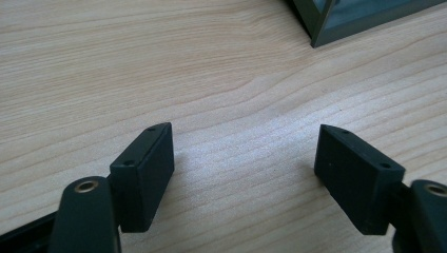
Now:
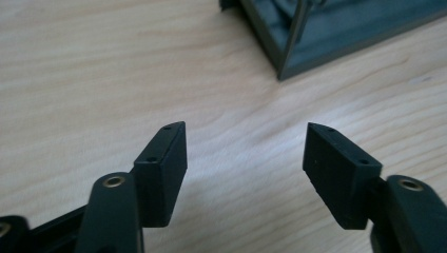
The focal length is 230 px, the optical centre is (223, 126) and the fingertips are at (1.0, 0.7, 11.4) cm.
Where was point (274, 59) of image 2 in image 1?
[308, 26]
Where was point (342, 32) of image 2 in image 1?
out of view
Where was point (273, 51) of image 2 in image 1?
[308, 16]
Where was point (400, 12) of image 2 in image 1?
out of view
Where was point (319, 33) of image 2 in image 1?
out of view
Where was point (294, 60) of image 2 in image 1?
[331, 24]
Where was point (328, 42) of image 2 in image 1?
[369, 4]
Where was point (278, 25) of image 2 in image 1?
out of view
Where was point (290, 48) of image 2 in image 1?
[329, 10]
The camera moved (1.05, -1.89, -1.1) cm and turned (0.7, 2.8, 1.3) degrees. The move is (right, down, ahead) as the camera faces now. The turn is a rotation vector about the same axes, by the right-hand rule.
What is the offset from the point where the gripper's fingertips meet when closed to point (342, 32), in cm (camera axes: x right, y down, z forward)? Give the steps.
Match in image 1: out of view, so can't triangulate
Estimated depth: about 16.5 cm
Right of the camera: about 8.6 cm
Down from the camera: about -6.9 cm
Offset = (right, down, depth) - fingertips = (8.6, -6.9, 16.5) - (1.0, 0.7, 11.4) = (7.6, -7.6, 5.1) cm
Between the fingers? no
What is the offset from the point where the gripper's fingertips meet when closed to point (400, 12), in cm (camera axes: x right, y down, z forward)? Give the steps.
Match in image 1: out of view, so can't triangulate
Estimated depth: about 18.1 cm
Right of the camera: about 14.1 cm
Down from the camera: about -9.1 cm
Offset = (right, down, depth) - fingertips = (14.1, -9.1, 18.1) - (1.0, 0.7, 11.4) = (13.1, -9.8, 6.7) cm
Between the fingers? no
